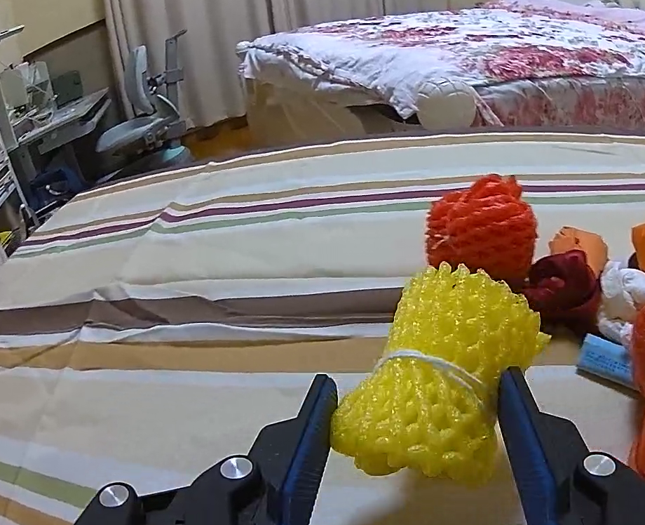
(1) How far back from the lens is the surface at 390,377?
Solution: about 11.0 centimetres
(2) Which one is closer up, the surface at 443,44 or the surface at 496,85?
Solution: the surface at 496,85
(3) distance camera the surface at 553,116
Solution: about 70.5 centimetres
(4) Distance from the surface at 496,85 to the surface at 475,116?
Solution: about 9.7 centimetres
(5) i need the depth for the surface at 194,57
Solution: about 248.1 centimetres
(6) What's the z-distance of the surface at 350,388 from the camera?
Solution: about 18.8 centimetres
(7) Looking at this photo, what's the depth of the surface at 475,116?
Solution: about 61.9 centimetres
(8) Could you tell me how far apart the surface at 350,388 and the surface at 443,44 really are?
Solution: about 89.2 centimetres
